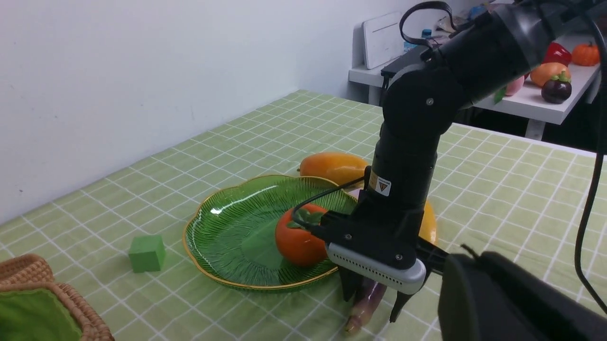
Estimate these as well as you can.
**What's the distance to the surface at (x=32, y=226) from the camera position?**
~670 millimeters

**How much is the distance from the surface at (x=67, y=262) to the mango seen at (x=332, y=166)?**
~405 millimeters

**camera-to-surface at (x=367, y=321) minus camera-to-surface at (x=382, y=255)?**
~93 millimeters

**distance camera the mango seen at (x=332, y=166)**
~677 millimeters

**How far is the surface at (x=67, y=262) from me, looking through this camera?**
~597 millimeters

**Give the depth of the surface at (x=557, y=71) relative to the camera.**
~1072 millimeters

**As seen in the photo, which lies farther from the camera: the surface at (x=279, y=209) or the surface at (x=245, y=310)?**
The surface at (x=279, y=209)

